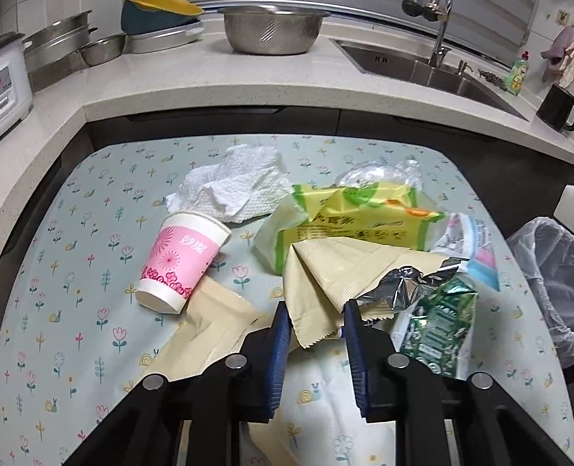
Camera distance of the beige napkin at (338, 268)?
~0.133 meters.
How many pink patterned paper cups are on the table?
There is one pink patterned paper cup on the table.
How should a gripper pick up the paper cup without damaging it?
Grasp its sides gently, without crushing.
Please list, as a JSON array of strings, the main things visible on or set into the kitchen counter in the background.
["metal bowls", "sink", "faucet", "small bottle"]
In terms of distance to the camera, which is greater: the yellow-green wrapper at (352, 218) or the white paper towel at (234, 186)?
The white paper towel.
